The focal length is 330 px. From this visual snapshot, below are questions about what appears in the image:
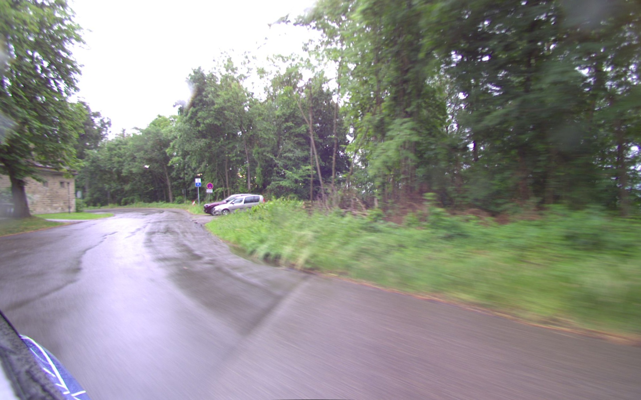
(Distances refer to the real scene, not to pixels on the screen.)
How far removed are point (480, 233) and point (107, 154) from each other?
228 feet

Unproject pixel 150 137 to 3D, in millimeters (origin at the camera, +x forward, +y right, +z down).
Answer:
(54965, -27250, -9922)

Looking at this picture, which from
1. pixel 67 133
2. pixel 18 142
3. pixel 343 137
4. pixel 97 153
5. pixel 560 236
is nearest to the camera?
pixel 560 236

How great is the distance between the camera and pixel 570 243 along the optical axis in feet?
18.3

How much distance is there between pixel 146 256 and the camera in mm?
9886

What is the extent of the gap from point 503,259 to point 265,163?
4315 cm

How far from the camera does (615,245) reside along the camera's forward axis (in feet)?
17.0

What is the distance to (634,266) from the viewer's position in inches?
184

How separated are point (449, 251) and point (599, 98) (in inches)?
176

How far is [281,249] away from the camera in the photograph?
363 inches

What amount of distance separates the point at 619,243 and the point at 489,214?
515 cm

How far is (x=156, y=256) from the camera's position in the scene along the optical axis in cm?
984

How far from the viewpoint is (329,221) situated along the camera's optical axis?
1060cm

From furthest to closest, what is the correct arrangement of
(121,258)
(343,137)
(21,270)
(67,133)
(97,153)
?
(97,153)
(343,137)
(67,133)
(121,258)
(21,270)

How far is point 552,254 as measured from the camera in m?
5.45

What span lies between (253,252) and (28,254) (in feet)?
23.4

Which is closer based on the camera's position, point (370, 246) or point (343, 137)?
point (370, 246)

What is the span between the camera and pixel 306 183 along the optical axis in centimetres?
3811

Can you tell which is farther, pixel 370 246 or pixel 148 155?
pixel 148 155

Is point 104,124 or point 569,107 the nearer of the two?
point 569,107

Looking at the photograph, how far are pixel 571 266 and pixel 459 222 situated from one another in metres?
2.80

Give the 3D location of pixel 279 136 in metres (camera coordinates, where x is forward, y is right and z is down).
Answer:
(46.62, -4.98, -8.57)

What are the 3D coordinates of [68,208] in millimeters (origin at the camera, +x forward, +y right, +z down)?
(39700, -29435, 1139)
